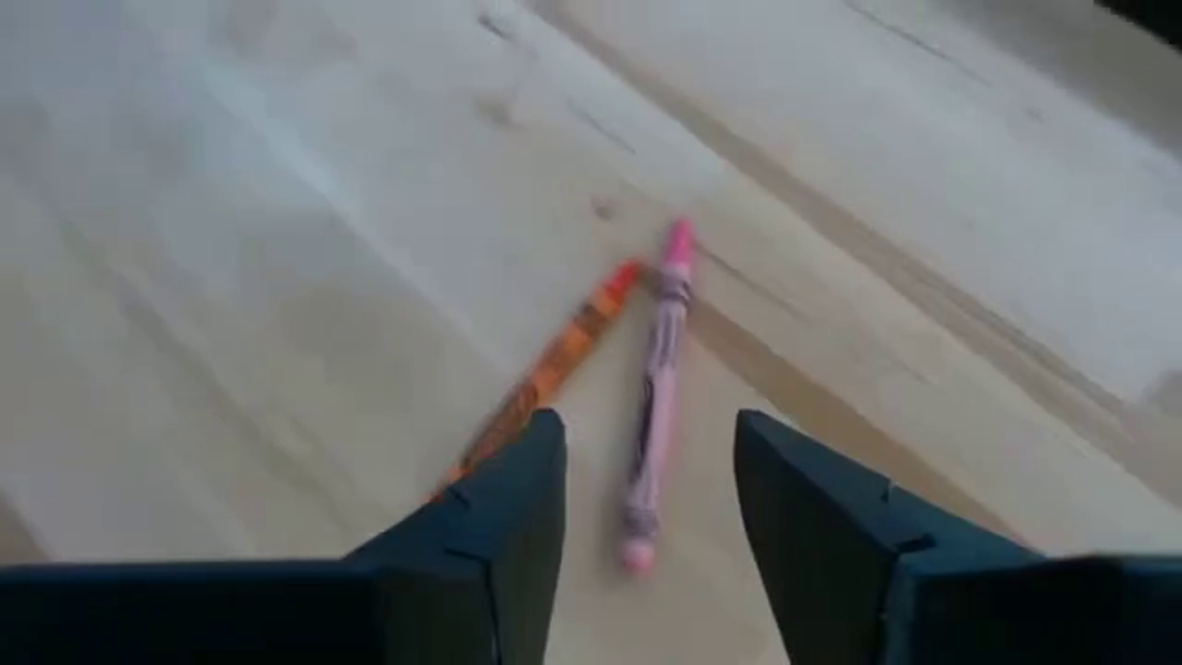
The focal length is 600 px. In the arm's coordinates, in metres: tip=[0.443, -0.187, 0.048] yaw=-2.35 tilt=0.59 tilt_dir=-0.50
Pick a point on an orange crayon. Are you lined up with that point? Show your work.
Orange crayon: at (573, 344)
Where the gripper would land: (677, 441)
Offset right in the picture: about -0.028 m
Offset up in the picture: about 0.026 m
Picture right, in the arm's axes = (cos(yaw), sin(yaw)) = (cos(-2.35), sin(-2.35)) = (-0.703, -0.711)
Picture up, in the arm's axes = (-sin(yaw), cos(yaw)) = (0.711, -0.703)
Move = offset right * picture right + offset up * picture up = -0.028 * (-0.703, -0.711) + 0.026 * (0.711, -0.703) = (0.038, 0.002) m
New position = tip + move = (0.443, -0.187) + (0.038, 0.002) = (0.481, -0.185) m
Distance to move = sqrt(0.038^2 + 0.002^2) = 0.038 m
Lined up (within 0.02 m)? 0.038 >= 0.02, so no
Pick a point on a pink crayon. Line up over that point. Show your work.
Pink crayon: at (641, 523)
Where the gripper would land: (677, 441)
Offset right in the picture: about -0.010 m
Offset up in the picture: about -0.021 m
Picture right, in the arm's axes = (cos(yaw), sin(yaw)) = (cos(-2.35), sin(-2.35)) = (-0.703, -0.711)
Picture up, in the arm's axes = (-sin(yaw), cos(yaw)) = (0.711, -0.703)
Move = offset right * picture right + offset up * picture up = -0.010 * (-0.703, -0.711) + (-0.021) * (0.711, -0.703) = (-0.008, 0.022) m
New position = tip + move = (0.443, -0.187) + (-0.008, 0.022) = (0.435, -0.165) m
Distance to move = sqrt((-0.008)^2 + 0.022^2) = 0.023 m
Lined up to begin with (within 0.02 m)? 0.023 >= 0.02, so no
